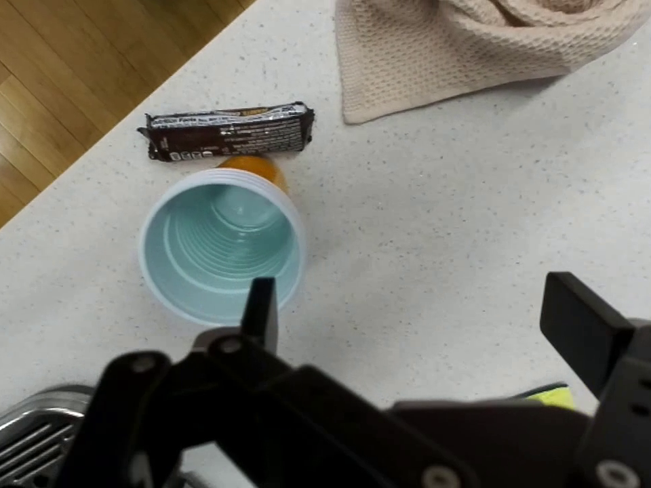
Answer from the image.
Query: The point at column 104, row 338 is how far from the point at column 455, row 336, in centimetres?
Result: Looks like 32.4 centimetres.
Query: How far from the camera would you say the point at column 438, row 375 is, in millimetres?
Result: It's roughly 482 millimetres from the lens.
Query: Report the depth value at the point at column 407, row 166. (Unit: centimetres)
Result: Around 40.1 centimetres.
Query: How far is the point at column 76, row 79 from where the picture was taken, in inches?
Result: It's 44.0 inches away.
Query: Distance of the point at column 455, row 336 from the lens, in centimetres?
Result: The point at column 455, row 336 sits about 46.6 centimetres away.
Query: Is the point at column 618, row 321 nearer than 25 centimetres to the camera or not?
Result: yes
